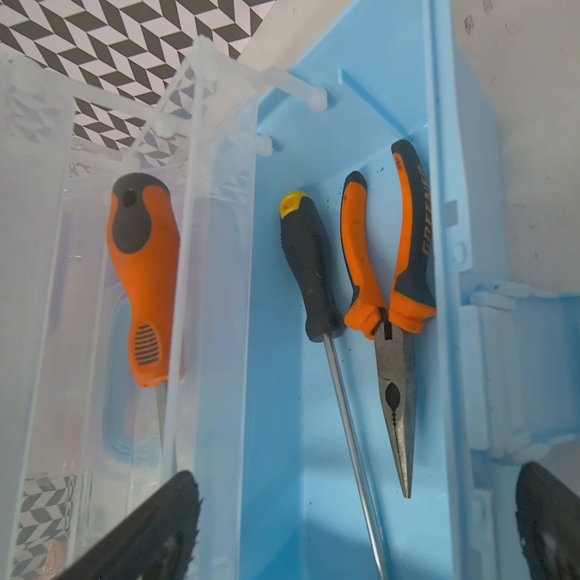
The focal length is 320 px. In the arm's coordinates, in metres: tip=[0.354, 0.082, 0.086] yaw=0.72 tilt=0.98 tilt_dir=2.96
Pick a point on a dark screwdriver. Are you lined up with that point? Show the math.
Dark screwdriver: at (304, 238)
Where the gripper would land, going straight down: (447, 447)
Gap right in the image ≈ -0.070 m
Gap up in the image ≈ 0.109 m
Image right, in the arm's axes = (cos(yaw), sin(yaw)) = (cos(0.72), sin(0.72)) = (0.752, 0.659)
Image up, in the arm's axes = (-sin(yaw), cos(yaw)) = (-0.659, 0.752)
Move = gap right × image right + gap up × image up = -0.070 × (0.752, 0.659) + 0.109 × (-0.659, 0.752) = (-0.124, 0.036) m
New position = tip + move = (0.354, 0.082) + (-0.124, 0.036) = (0.230, 0.118) m
Distance to move = √((-0.124)² + 0.036²) = 0.129 m
Lined up (within 0.02 m)? 0.129 ≥ 0.02, so no
